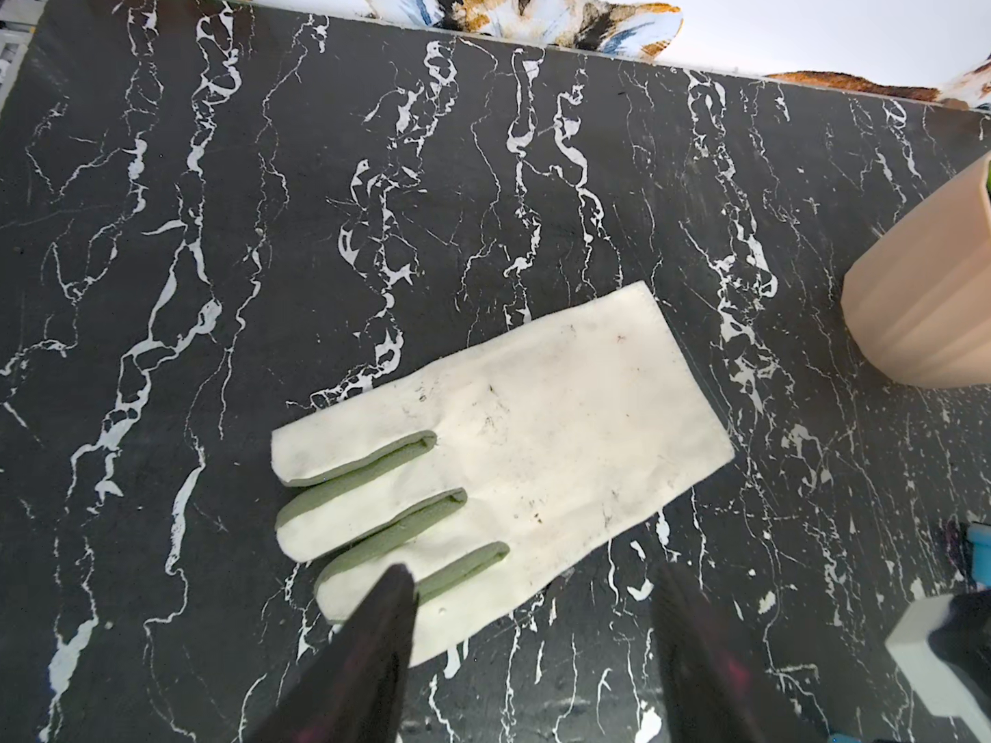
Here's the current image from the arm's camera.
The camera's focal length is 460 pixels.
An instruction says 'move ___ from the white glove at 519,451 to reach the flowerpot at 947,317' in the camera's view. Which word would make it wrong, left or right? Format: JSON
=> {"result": "left"}
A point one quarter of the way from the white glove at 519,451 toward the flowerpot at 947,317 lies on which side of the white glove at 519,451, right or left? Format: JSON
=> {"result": "right"}
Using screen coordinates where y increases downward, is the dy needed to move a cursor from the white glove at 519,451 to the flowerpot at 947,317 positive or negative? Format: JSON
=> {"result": "negative"}
